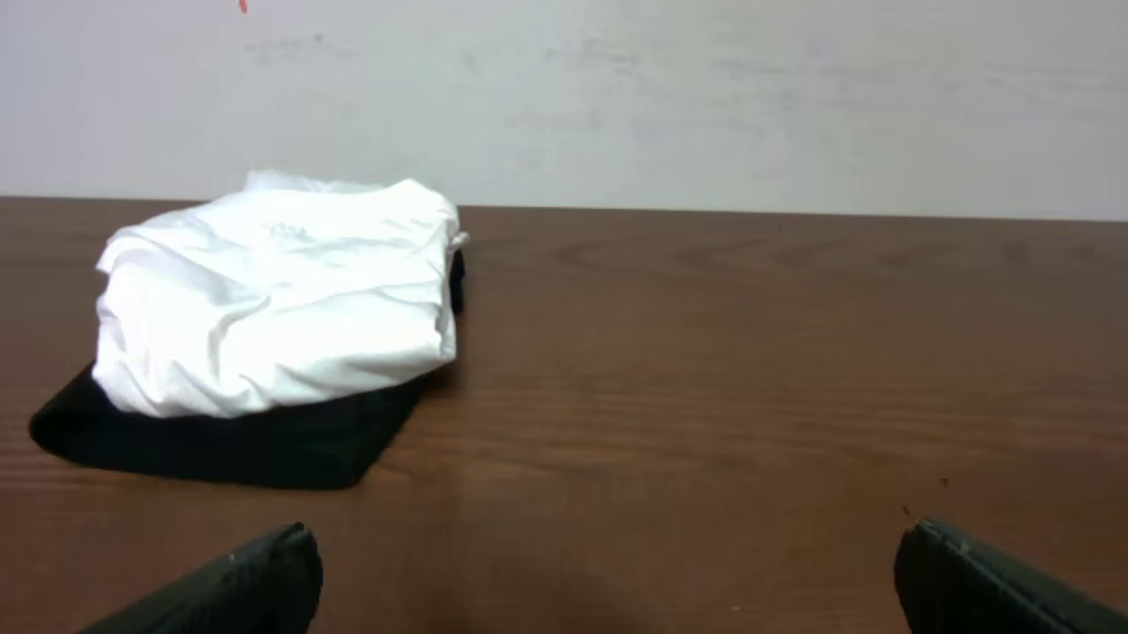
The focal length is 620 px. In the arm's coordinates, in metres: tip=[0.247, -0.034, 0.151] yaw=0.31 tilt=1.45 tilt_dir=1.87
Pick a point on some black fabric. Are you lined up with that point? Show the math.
Black fabric: at (300, 447)
Where the gripper would land if lowered straight down: below the image
Offset right in the image: about -0.142 m
Offset up in the image: about 0.163 m
Image right, in the arm's axes = (cos(yaw), sin(yaw)) = (cos(0.31), sin(0.31)) = (0.952, 0.305)
Image up, in the arm's axes = (-sin(yaw), cos(yaw)) = (-0.305, 0.952)
Move = offset right * image right + offset up * image up = -0.142 * (0.952, 0.305) + 0.163 * (-0.305, 0.952) = (-0.185, 0.112) m
New position = tip + move = (0.247, -0.034) + (-0.185, 0.112) = (0.062, 0.078) m
Length of the move = sqrt((-0.185)^2 + 0.112^2) = 0.216 m
Lined up (within 0.02 m)? 0.216 >= 0.02, so no
